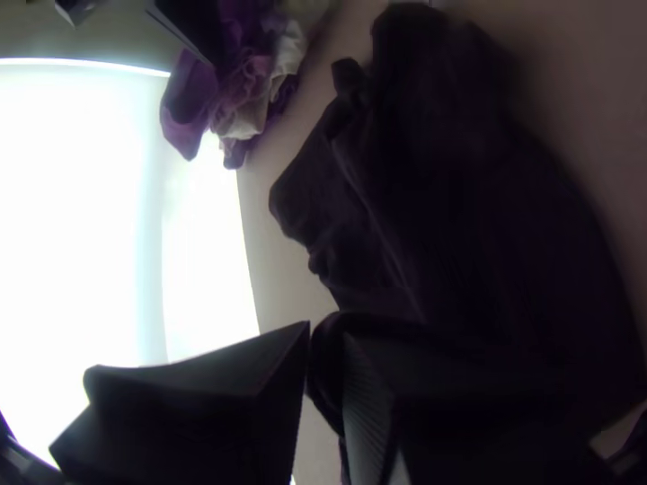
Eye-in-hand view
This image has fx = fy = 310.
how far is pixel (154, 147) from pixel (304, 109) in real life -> approx. 47.9 centimetres
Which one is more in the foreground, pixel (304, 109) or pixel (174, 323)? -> pixel (304, 109)
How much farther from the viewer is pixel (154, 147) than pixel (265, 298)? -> approx. 22.3 centimetres
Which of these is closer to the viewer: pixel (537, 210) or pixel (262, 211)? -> pixel (537, 210)
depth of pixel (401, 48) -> approx. 19.3 centimetres
